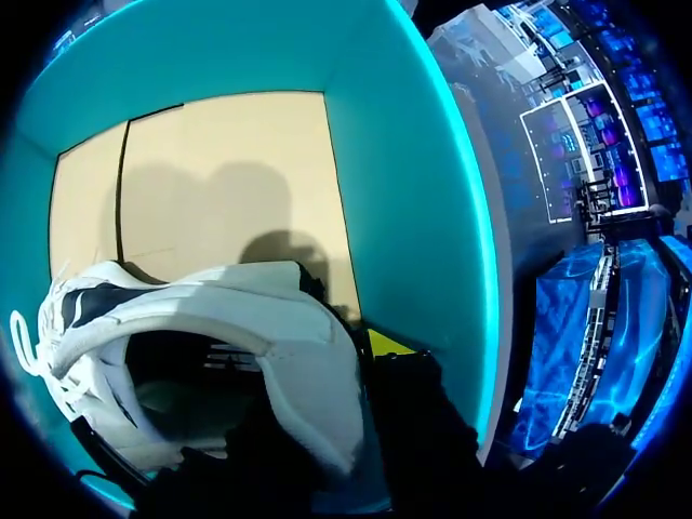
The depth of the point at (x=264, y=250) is 17.4 cm.
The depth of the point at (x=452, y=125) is 7.6 cm.
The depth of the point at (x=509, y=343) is 30.4 cm.
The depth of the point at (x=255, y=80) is 15.3 cm.
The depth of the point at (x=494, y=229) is 29.1 cm.
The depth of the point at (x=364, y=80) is 12.4 cm.
